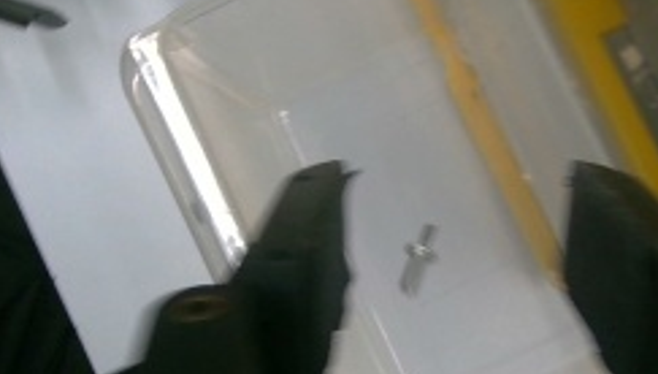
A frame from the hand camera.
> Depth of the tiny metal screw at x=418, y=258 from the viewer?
395 millimeters
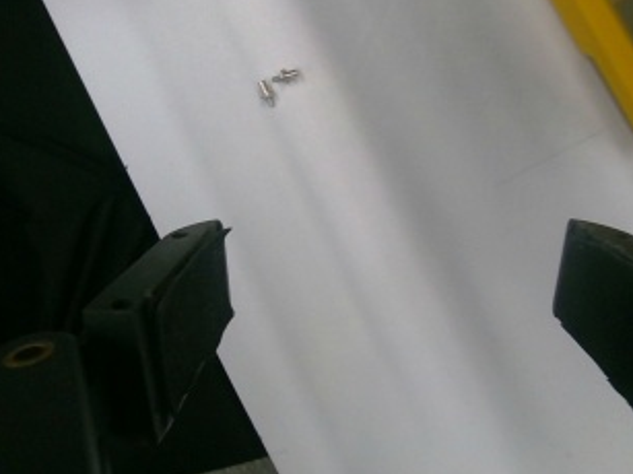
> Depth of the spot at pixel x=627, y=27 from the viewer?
244 millimeters
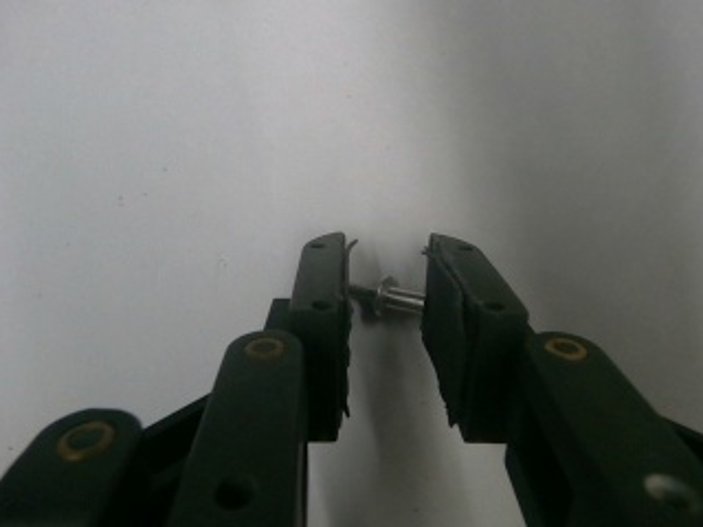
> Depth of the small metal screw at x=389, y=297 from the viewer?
108 millimeters
